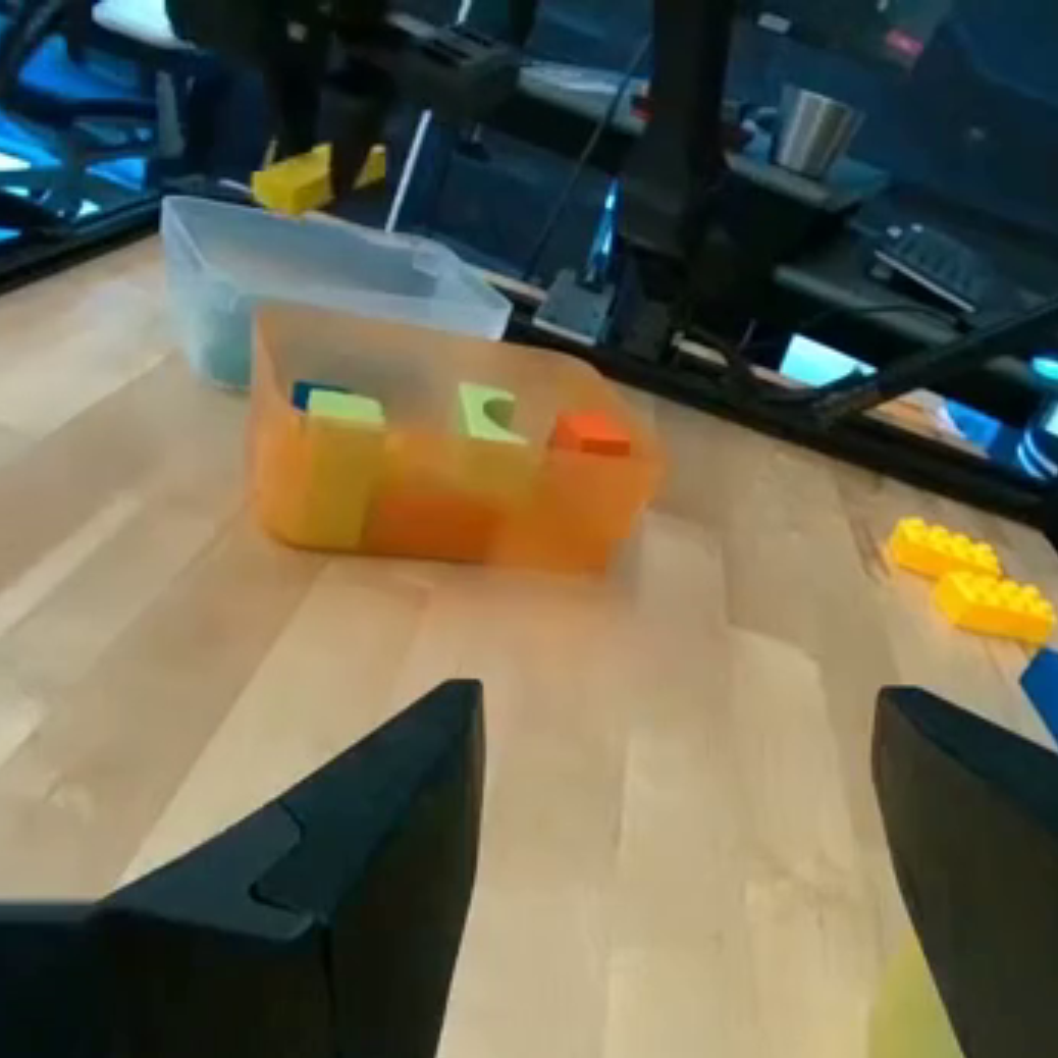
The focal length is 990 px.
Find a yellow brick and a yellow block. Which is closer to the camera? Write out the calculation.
Yellow brick: at (934, 551), depth ≈ 62.3 cm
Yellow block: at (288, 184), depth ≈ 47.7 cm
Depths: 47.7 < 62.3
Answer: yellow block
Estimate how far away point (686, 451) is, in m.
0.68
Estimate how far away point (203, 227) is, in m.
0.60
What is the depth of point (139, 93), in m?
2.82
